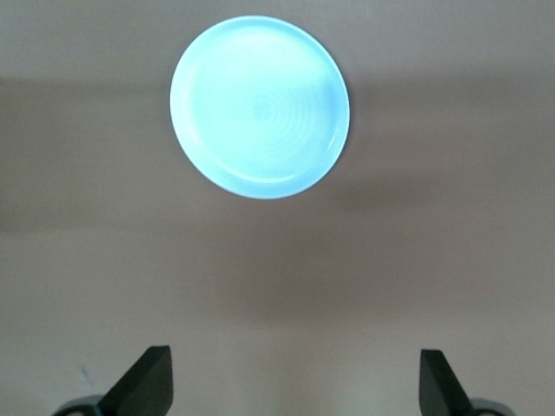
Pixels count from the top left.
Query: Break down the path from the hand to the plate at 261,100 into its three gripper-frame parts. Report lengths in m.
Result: Left by 0.056 m, up by 0.137 m and forward by 0.296 m.
